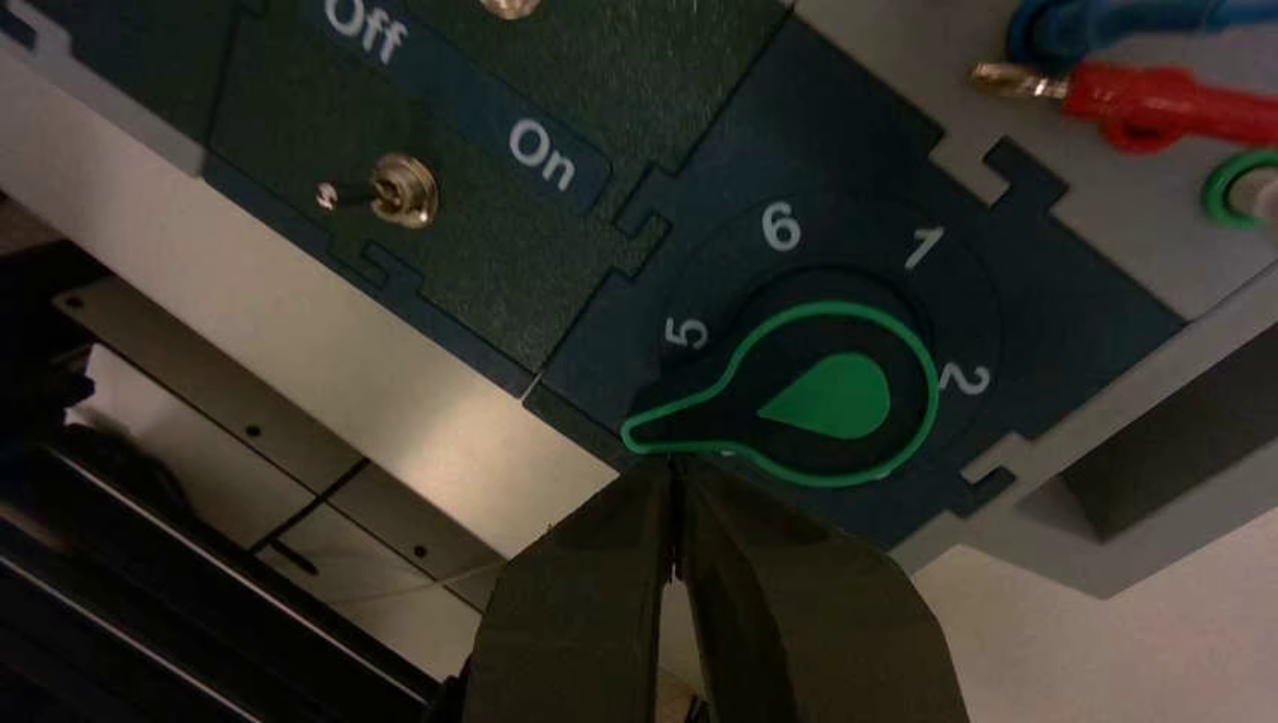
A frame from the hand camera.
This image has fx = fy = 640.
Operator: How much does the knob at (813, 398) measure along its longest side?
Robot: 2.3 in
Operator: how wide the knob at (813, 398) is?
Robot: 1.5 in
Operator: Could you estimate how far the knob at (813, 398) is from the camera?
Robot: 5.0 in
